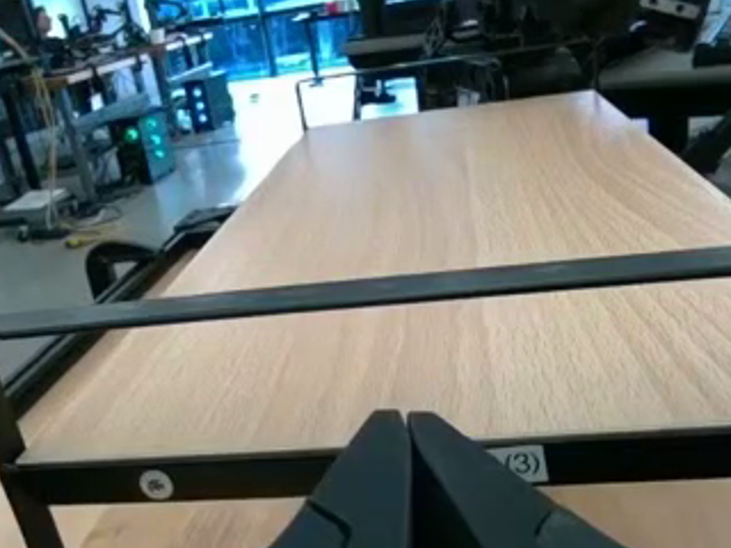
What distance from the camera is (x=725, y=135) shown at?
2.297ft

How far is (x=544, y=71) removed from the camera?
696 millimetres

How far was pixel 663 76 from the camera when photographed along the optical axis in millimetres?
982

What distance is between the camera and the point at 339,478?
0.265 ft

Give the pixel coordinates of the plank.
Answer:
(515,186)

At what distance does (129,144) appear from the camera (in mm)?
4630

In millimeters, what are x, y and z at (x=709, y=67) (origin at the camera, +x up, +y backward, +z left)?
(263, -969, -437)

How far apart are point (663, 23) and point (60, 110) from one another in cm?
442.6

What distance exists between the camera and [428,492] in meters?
0.08

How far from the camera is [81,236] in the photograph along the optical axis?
12.451 feet

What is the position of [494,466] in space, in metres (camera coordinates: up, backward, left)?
(-0.022, -0.084, -0.015)

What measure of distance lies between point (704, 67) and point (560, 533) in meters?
1.03

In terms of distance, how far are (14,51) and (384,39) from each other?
3.85 metres

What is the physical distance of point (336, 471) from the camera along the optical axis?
0.08 metres
